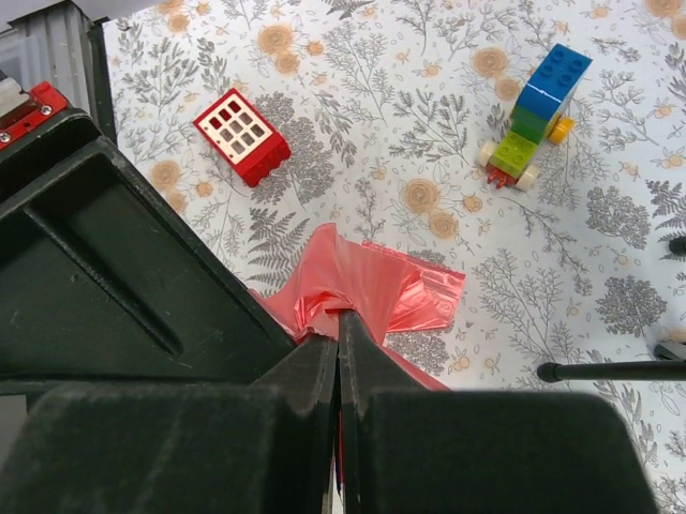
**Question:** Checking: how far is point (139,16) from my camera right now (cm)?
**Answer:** Point (139,16) sits about 56.9 cm away.

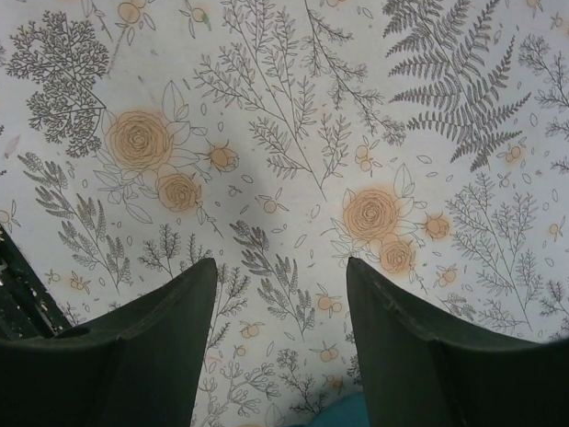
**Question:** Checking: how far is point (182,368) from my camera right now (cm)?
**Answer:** Point (182,368) sits about 10.0 cm away.

